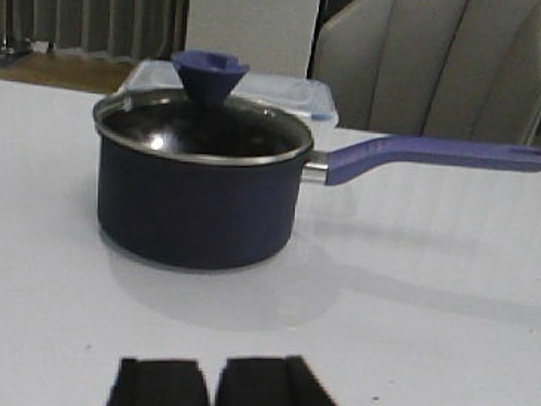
the surface at x=108, y=122 distance from viewpoint ... 0.541m
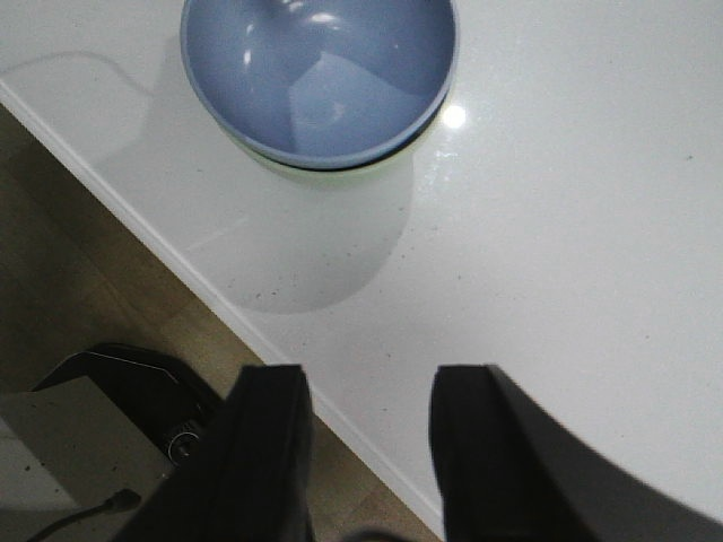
the surface at x=470, y=421 distance from viewpoint ... 0.093m
